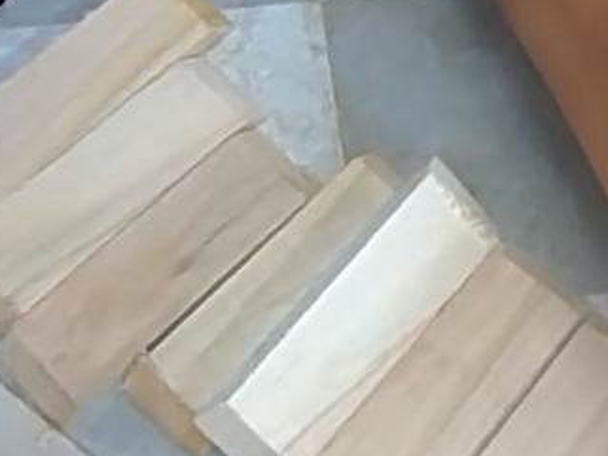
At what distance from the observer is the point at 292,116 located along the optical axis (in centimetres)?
32.7

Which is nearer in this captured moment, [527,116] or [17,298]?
[17,298]

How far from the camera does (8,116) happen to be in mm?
316

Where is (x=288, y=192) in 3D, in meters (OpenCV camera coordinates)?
(-0.004, -0.010, 0.307)

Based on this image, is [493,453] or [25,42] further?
[25,42]

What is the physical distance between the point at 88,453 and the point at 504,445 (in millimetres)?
110

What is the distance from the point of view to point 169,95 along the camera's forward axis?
0.319 m

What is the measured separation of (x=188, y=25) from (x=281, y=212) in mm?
67

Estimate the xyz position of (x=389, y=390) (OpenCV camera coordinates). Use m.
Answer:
(0.023, 0.043, 0.288)

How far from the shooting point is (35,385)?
293 mm

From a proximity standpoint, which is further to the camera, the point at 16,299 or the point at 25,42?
the point at 25,42

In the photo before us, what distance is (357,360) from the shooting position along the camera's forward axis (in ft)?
0.941

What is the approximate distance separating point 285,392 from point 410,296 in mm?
44

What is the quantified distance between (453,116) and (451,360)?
7.9cm

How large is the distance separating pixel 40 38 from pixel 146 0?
35 mm

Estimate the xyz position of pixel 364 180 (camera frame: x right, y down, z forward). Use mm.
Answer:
(17, -13, 309)

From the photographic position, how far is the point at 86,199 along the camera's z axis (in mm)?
307

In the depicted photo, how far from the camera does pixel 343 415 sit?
28.5 centimetres

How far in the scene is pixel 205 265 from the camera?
0.300 m

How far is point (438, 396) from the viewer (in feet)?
0.941
